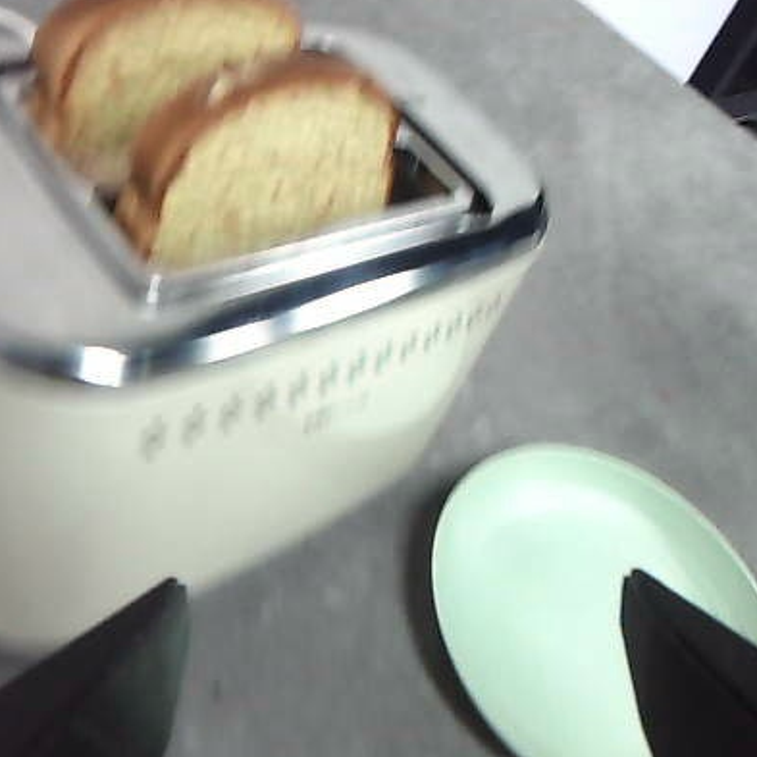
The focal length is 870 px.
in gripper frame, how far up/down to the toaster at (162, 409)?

For the arm to point straight at the toaster at (162, 409), its up/down shift in gripper coordinates is 0.027 meters down.

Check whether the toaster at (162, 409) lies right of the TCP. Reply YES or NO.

NO

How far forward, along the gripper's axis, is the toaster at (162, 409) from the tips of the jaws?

Measured along the approach axis, the fingertips are short of the toaster at (162, 409) by 0.138 meters.

